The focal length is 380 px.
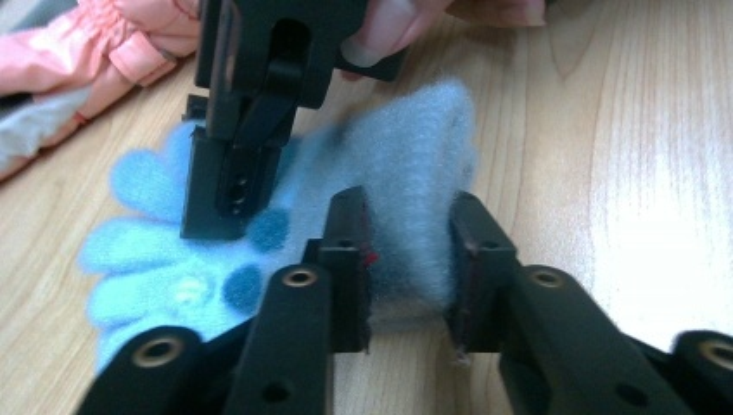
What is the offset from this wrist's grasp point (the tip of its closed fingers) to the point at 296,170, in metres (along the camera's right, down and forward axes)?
(-0.033, -0.020, 0.012)

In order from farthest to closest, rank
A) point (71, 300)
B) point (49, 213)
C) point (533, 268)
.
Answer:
point (49, 213), point (71, 300), point (533, 268)

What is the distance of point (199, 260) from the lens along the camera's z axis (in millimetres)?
103

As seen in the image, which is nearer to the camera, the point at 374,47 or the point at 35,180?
the point at 374,47

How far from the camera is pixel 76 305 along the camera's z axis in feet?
0.481

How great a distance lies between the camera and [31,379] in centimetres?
13.6

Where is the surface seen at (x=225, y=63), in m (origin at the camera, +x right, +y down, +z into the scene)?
(-0.032, -0.033, 0.085)

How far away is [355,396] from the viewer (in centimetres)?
10.2

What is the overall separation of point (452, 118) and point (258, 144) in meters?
0.050

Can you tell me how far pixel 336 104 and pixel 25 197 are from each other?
0.555 ft

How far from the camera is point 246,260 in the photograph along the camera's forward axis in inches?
3.98

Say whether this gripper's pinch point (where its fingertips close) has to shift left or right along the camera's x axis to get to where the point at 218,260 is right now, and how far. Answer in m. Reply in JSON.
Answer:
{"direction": "left", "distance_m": 0.050}

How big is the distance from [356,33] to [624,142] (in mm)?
88

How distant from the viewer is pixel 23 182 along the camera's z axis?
19.7 cm

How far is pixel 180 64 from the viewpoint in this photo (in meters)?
0.206

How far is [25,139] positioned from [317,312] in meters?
0.213

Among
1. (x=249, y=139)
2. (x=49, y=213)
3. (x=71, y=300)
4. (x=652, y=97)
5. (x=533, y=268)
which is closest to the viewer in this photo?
(x=533, y=268)

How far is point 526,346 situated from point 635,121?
94 millimetres

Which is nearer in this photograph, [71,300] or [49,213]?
[71,300]

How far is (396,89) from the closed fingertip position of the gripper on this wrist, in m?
0.067

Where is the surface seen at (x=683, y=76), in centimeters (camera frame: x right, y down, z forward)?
(10.1, -4.2, 11.8)

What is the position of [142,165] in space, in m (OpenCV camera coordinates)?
(-0.075, -0.014, 0.125)

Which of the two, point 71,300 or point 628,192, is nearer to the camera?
point 628,192

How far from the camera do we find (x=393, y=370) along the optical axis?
0.336 feet

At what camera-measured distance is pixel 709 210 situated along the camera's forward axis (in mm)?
99

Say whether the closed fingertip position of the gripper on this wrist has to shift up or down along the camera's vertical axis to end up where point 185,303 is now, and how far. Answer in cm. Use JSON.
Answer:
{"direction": "down", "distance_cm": 1.8}

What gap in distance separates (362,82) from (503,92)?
2.28 inches
